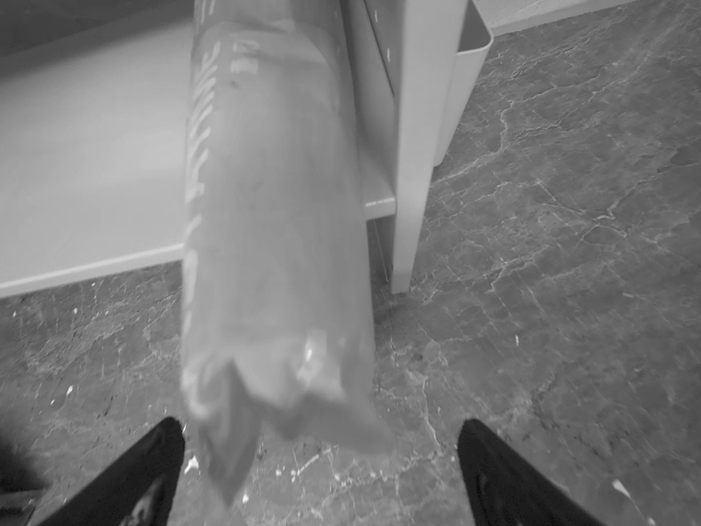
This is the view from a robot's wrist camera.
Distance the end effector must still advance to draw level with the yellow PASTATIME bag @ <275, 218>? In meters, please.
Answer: Around 0.013 meters to go.
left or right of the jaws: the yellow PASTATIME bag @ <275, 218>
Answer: I'd say left.
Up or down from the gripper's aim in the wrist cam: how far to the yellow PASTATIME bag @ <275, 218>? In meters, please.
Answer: Moving 0.062 meters up aligns it.
